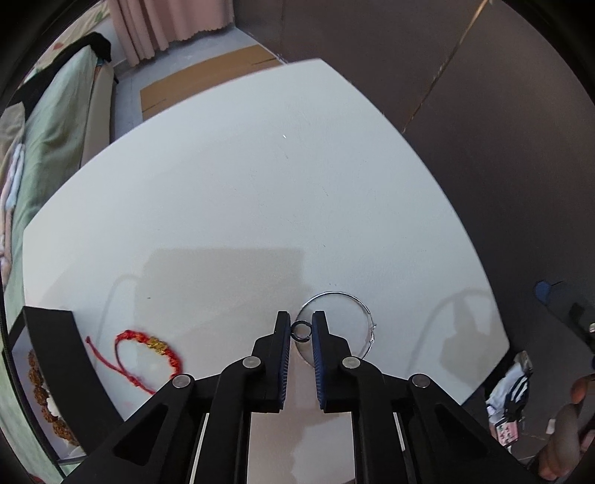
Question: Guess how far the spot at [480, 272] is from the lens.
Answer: about 14.6 centimetres

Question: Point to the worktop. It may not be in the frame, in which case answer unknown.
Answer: [260, 194]

